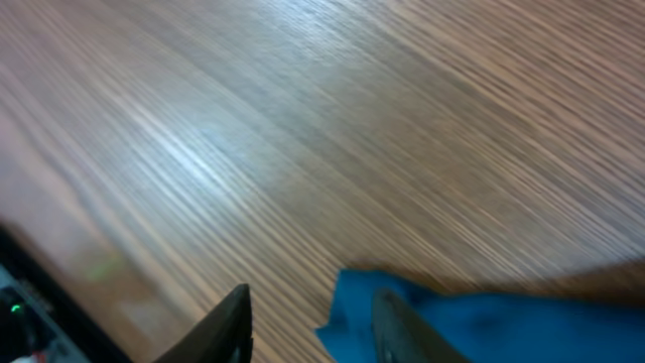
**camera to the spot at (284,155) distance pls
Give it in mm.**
208 mm

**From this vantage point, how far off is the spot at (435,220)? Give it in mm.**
184 mm

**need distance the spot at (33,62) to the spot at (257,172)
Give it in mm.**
227 mm

